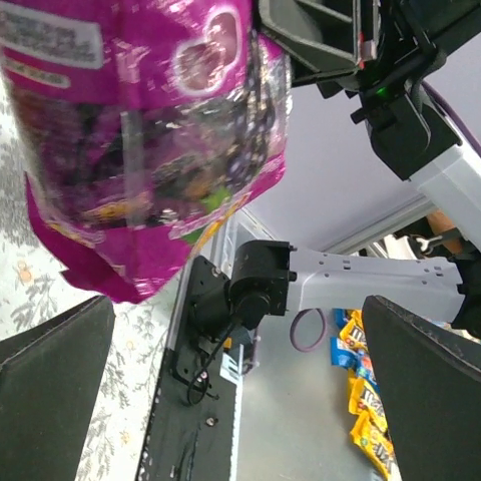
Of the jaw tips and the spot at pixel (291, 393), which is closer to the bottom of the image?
the spot at pixel (291, 393)

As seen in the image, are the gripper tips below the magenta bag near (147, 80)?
yes

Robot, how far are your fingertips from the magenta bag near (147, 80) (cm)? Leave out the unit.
7.8

